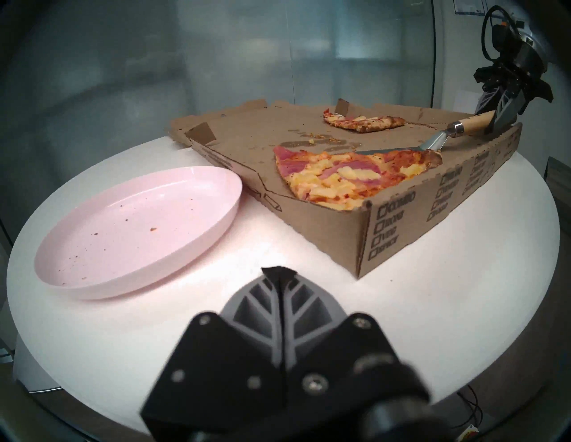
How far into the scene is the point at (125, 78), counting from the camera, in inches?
24.8 inches

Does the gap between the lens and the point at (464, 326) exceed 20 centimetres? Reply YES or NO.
NO

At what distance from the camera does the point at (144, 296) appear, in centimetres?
11.6 centimetres

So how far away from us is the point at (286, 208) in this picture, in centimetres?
14.7 centimetres

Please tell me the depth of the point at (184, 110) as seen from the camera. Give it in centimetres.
77.9 centimetres

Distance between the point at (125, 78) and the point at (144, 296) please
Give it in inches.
34.5 inches

